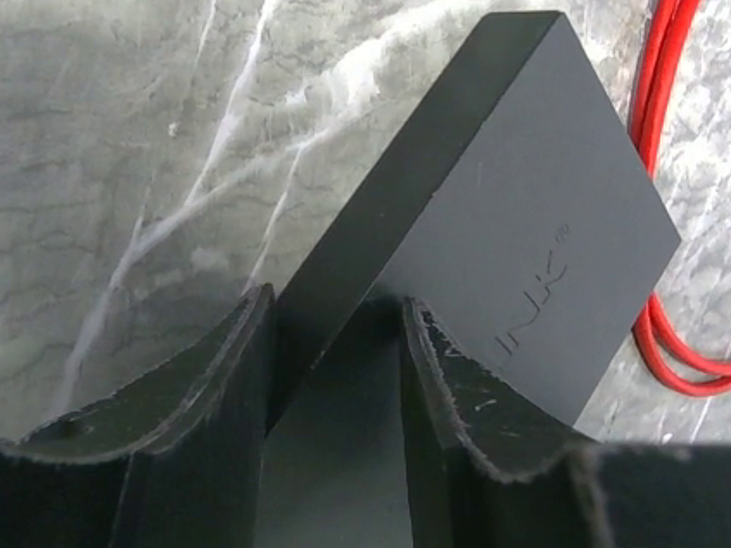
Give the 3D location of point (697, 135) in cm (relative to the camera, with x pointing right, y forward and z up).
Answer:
(12.8, 25.7, 5.4)

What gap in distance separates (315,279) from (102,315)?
0.151ft

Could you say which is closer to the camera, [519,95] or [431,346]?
[431,346]

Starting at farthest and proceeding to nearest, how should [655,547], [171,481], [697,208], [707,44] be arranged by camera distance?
[697,208] > [707,44] > [171,481] > [655,547]

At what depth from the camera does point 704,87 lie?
25.2 cm

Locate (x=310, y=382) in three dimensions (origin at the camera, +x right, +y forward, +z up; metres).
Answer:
(-0.011, 0.141, -0.022)

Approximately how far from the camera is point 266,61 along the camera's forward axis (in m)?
0.143

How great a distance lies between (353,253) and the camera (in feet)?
0.498

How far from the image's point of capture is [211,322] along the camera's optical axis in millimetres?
153

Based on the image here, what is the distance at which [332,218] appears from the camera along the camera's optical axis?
165 mm

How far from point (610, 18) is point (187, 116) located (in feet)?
0.469

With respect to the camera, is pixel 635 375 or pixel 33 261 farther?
pixel 635 375

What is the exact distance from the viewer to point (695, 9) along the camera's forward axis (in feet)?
0.711

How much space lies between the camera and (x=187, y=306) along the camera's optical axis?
5.83 inches

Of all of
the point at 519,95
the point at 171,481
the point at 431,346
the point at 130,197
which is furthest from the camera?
the point at 519,95

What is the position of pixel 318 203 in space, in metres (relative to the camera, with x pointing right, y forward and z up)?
(-0.011, 0.161, 0.017)

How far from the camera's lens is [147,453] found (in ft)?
0.219

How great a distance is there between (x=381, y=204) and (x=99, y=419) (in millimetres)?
89

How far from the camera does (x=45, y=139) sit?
122 millimetres

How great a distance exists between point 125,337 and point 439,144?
8.1cm

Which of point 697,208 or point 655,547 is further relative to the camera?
point 697,208

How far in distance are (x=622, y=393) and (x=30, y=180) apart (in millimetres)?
231

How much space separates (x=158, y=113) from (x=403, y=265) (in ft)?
0.195
